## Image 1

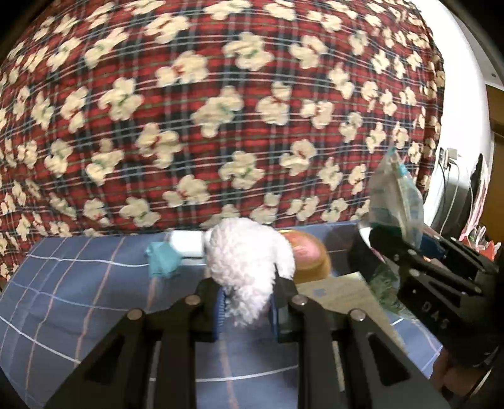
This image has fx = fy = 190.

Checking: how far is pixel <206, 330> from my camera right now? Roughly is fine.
6cm
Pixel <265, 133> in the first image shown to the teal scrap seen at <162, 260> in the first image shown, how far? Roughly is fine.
26cm
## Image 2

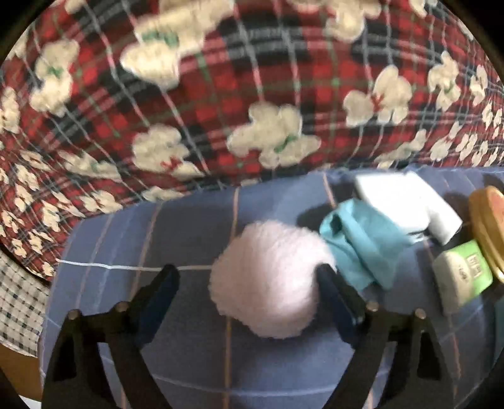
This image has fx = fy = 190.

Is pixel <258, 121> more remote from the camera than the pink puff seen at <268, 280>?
yes
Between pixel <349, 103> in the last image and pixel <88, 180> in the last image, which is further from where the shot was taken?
pixel <88, 180> in the last image
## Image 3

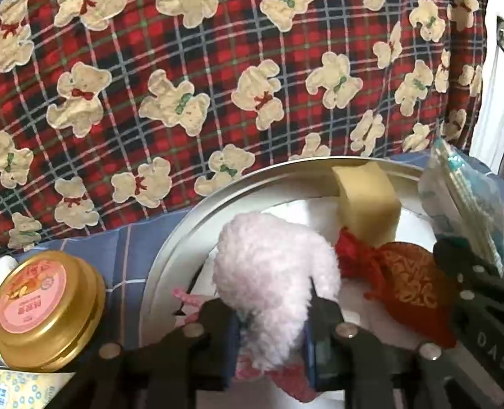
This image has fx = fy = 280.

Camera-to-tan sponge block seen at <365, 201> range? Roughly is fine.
20cm
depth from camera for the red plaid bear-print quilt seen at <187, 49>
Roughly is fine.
24cm
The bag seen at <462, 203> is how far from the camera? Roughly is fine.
11cm
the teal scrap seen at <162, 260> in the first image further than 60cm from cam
no
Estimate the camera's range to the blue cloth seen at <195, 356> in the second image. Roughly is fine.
10cm
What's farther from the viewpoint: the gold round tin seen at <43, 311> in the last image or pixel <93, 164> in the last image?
pixel <93, 164> in the last image
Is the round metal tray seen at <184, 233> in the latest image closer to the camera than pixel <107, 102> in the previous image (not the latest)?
no
